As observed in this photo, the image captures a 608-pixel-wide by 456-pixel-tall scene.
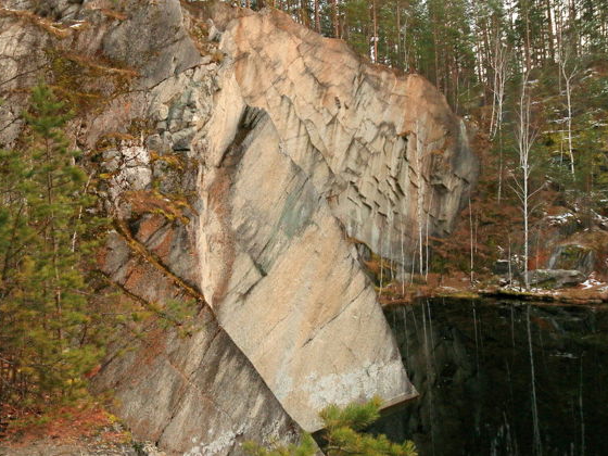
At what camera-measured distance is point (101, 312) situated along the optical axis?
29.6 feet

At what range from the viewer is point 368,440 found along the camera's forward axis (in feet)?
20.0

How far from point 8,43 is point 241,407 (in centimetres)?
1093

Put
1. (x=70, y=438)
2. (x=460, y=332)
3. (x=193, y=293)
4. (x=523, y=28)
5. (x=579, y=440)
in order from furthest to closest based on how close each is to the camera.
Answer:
(x=523, y=28) > (x=460, y=332) > (x=579, y=440) > (x=193, y=293) > (x=70, y=438)

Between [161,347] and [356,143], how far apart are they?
1102 inches

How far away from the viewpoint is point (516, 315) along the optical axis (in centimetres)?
2780

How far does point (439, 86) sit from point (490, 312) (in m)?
26.6

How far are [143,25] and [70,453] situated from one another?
12.1 meters

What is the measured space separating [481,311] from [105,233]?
80.4ft

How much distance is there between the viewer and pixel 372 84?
36049mm

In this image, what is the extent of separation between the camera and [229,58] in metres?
17.0

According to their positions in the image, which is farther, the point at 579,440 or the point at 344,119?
the point at 344,119

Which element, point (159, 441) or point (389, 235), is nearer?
point (159, 441)

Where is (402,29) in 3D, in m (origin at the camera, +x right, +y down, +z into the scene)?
(9.21, -18.59, 45.27)

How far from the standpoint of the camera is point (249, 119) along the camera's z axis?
16046 mm

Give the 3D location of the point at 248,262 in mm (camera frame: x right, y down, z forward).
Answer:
(-1646, 1006, 14150)

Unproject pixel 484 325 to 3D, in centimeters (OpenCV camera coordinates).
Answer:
(968, 520, 2589)

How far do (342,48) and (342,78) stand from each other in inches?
81.6

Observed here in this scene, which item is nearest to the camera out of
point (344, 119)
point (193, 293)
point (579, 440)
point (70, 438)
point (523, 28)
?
point (70, 438)

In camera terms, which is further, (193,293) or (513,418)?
(513,418)

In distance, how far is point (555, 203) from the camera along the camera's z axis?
39.6m

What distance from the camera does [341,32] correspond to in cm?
4416

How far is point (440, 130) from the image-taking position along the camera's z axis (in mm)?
40857
